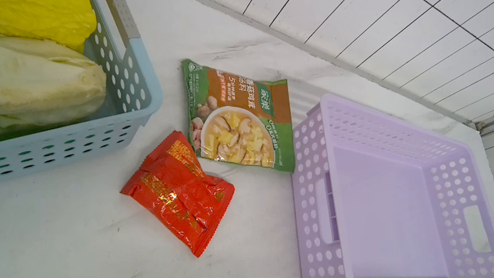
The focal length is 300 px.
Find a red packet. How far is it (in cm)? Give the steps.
Location: (185, 196)
Endpoints: (146, 158), (220, 221)
Span in the image = √((220 − 146)² + (221 − 158)²) = 97 px
Actual span ≈ 9.8 cm
Distance from the camera = focal length × actual span ÷ span in the image = 300 × 9.8 ÷ 97 = 30.3 cm
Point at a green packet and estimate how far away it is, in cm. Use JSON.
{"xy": [241, 120], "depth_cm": 36.7}
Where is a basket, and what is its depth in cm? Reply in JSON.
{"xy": [394, 222], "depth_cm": 46.5}
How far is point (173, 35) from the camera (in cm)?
38.3
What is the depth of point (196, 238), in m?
0.299
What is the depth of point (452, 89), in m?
0.638
